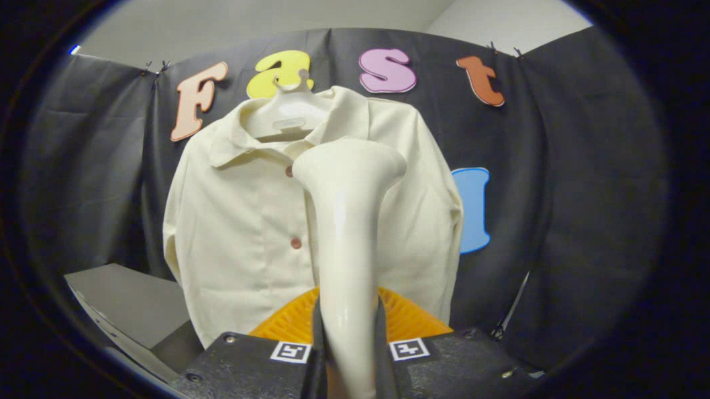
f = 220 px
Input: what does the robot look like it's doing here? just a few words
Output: probably steaming a hanging garment
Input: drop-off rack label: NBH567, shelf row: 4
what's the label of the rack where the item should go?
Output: the drop-off rack label is NBH567.
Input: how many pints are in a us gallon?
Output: there are 8 pints in a us gallon.
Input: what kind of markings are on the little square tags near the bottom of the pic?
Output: they have black and white blocky patterns, like printed marker codes.
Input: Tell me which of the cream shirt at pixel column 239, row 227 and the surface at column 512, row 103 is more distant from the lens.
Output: the surface at column 512, row 103
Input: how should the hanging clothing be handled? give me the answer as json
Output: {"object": "cream button-up shirt", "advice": "hold the fabric gently and avoid tugging on the buttons or pulling it off the hanger"}
